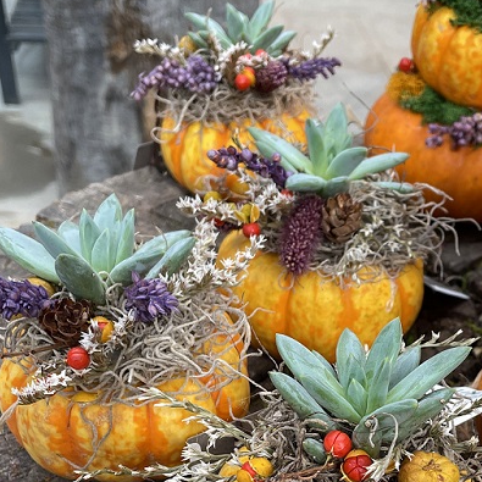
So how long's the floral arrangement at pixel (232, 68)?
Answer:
14.0 cm.
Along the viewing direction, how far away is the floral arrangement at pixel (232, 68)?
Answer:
93.0 cm.
